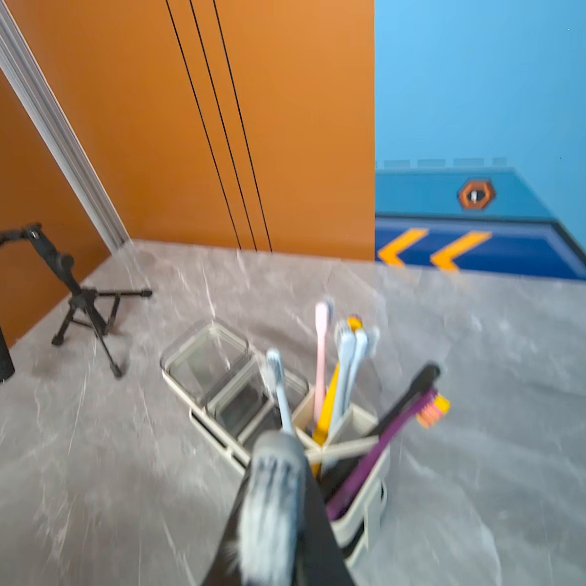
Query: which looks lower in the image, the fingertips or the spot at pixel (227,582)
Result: the spot at pixel (227,582)
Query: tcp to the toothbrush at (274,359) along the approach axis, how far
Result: 10.8 cm
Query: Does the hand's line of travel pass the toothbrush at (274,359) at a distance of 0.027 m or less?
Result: no
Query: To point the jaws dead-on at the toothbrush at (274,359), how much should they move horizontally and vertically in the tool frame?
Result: left 0.4 cm, down 4.6 cm
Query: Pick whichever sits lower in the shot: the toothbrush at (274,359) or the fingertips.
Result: the fingertips
